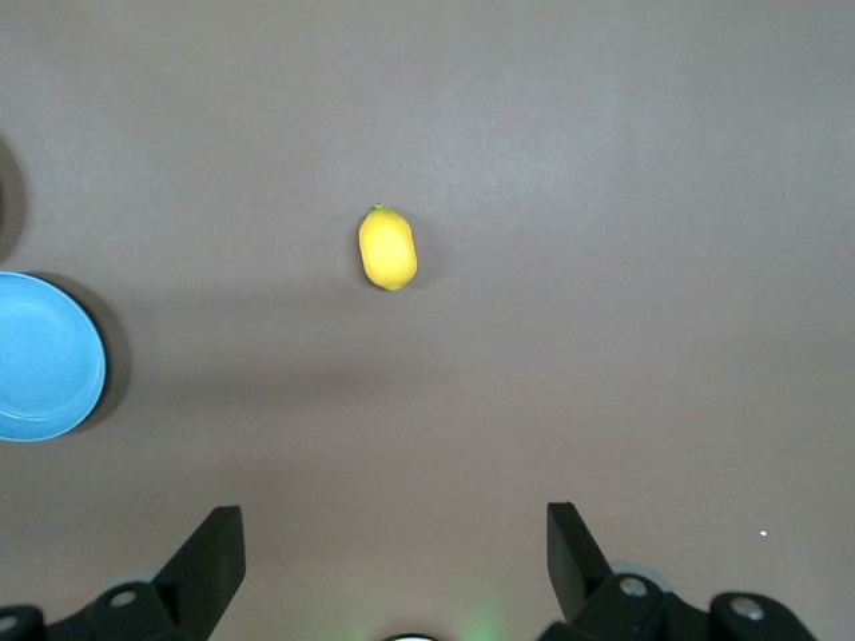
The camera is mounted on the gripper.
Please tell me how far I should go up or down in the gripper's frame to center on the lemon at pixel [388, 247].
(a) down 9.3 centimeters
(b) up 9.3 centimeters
b
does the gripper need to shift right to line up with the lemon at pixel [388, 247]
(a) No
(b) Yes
a
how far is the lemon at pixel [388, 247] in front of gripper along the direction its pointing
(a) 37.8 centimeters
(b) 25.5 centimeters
a
